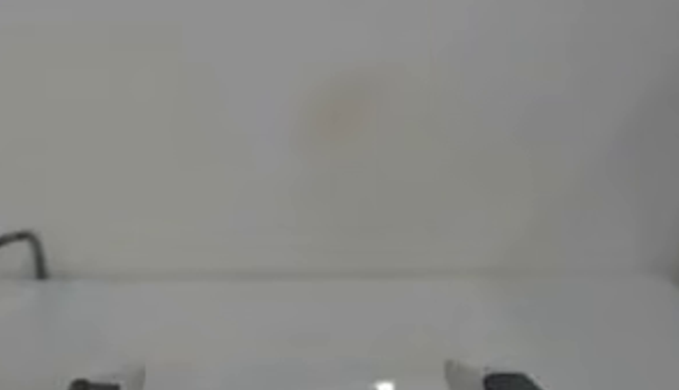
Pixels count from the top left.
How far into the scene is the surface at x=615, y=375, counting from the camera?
50.4 cm
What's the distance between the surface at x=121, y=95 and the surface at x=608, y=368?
40.1 cm
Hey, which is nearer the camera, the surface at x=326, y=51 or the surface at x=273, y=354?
The surface at x=273, y=354
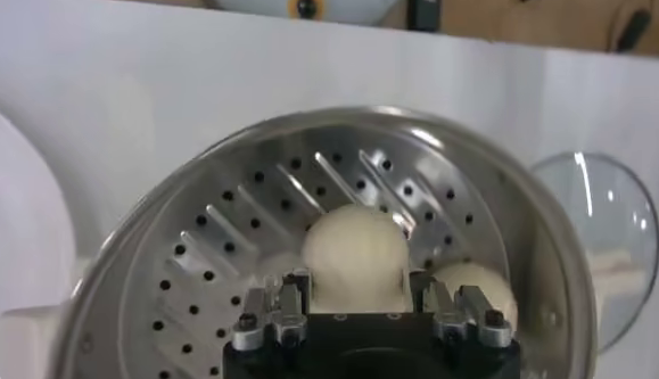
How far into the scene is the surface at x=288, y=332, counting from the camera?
14.4 cm
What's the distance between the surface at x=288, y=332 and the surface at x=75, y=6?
36.1 cm
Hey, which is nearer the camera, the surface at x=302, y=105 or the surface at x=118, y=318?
The surface at x=118, y=318
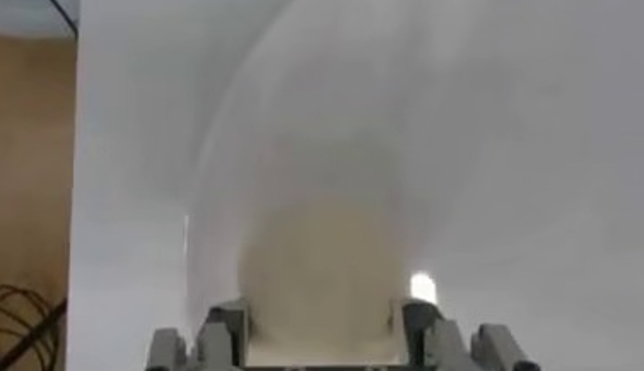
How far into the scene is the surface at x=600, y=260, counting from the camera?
24.4 cm
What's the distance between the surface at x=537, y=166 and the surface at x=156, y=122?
16.6 cm
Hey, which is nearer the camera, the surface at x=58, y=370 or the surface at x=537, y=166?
The surface at x=537, y=166
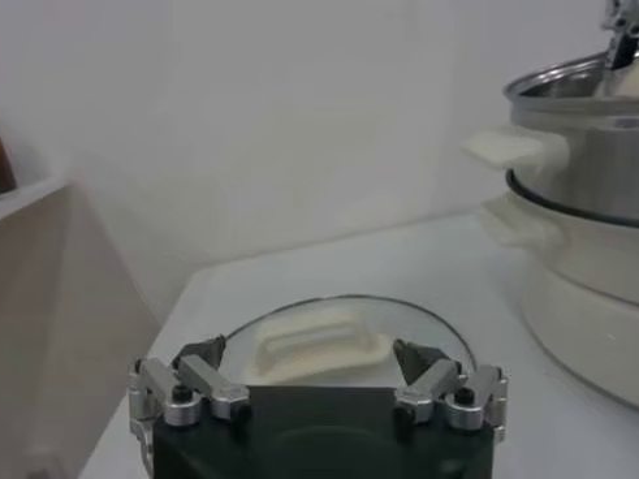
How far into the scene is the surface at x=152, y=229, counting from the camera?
70.4 cm
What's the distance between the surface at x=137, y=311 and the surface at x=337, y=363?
52.5 cm
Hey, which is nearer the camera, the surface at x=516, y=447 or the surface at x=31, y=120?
The surface at x=516, y=447
